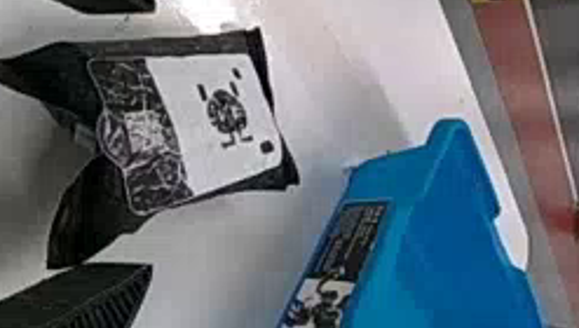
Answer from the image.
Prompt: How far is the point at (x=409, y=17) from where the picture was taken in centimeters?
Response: 42.7 cm

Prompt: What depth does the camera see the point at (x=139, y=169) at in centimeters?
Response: 17.9 cm

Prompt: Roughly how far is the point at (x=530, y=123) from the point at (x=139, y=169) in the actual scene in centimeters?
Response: 356.2 cm

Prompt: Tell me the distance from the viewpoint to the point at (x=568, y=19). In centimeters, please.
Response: 407.2 cm

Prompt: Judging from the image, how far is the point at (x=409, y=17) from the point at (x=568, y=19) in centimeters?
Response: 443.5 cm

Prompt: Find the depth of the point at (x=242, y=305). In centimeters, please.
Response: 28.2 cm

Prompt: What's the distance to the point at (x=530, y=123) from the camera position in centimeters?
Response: 330.3 cm

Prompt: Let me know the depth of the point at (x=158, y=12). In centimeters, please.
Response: 24.4 cm

